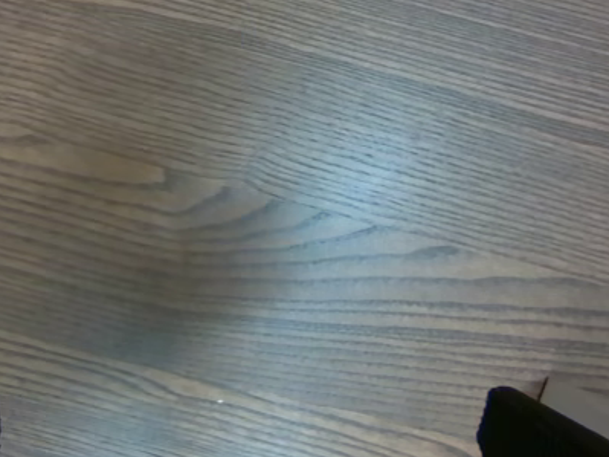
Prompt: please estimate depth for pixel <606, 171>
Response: ~0.33 metres

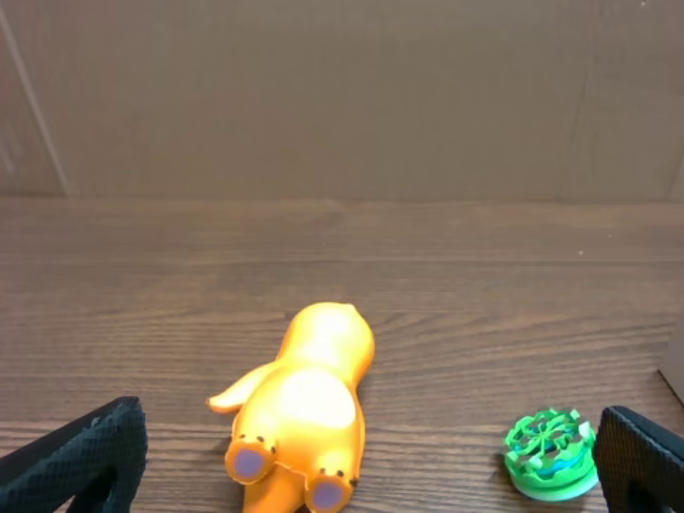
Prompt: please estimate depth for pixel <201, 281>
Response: ~0.45 metres

